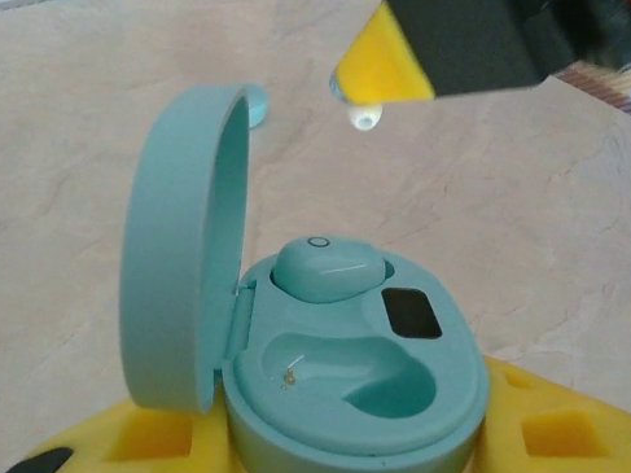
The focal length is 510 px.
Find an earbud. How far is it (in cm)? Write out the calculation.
Pixel: (318, 268)
Edges: (274, 270), (385, 270)
Size in the image = 385 - 274 = 111 px
Actual size ≈ 2.0 cm
Distance from the camera = focal length · actual size / size in the image = 510 · 2.0 / 111 = 9.2 cm
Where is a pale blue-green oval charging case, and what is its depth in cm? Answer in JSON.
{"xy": [341, 351], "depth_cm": 7.8}
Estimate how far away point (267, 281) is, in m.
0.09
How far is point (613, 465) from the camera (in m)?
0.06
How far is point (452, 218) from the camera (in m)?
0.41
